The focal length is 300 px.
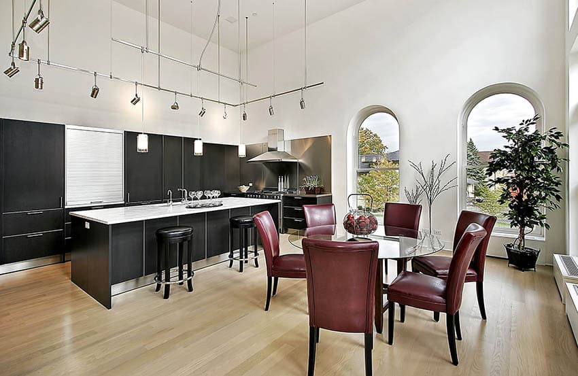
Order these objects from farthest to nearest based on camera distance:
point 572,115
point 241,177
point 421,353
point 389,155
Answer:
point 241,177, point 389,155, point 572,115, point 421,353

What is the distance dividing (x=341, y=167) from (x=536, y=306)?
4.01m

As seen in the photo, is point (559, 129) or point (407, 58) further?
point (407, 58)

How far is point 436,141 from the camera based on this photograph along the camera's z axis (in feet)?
16.7

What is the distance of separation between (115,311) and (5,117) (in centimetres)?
383

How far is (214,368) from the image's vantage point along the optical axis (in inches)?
80.4

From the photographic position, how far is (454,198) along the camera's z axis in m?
4.95

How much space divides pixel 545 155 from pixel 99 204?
6.59 metres

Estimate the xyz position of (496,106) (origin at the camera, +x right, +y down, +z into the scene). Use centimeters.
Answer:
(332, -130, 472)

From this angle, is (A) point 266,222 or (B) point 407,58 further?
(B) point 407,58

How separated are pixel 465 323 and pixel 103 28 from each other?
7190 mm

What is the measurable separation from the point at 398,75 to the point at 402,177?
1895 mm

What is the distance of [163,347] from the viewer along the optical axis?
7.57 feet

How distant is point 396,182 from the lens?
227 inches

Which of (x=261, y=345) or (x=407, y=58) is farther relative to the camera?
(x=407, y=58)

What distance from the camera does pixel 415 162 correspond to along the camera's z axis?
5.33 metres

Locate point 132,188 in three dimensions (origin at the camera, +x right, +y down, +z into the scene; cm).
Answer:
(-287, 0, 543)

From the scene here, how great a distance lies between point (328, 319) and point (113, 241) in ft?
8.16

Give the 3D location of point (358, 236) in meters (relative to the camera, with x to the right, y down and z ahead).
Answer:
(0.66, 0.46, 2.80)

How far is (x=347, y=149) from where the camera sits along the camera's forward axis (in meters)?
6.23

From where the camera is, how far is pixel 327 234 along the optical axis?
10.2 feet

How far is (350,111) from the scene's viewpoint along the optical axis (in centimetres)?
614

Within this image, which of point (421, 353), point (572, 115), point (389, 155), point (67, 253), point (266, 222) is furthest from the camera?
point (389, 155)
